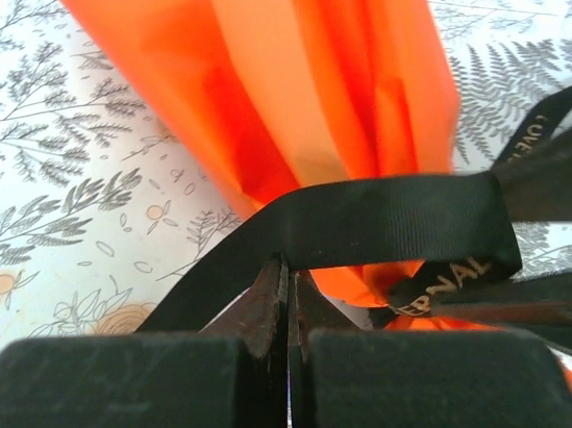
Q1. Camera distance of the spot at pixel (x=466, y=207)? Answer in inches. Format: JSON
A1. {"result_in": 5.0}

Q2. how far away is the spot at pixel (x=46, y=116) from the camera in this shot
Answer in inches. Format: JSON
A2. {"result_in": 10.1}

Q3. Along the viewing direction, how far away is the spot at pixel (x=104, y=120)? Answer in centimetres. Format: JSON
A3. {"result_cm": 26.2}

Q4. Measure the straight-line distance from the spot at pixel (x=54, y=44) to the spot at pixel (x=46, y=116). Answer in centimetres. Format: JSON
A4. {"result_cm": 5.6}

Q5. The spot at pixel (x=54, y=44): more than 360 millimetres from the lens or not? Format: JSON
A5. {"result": false}

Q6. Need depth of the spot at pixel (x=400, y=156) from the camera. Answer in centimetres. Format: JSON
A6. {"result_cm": 21.5}

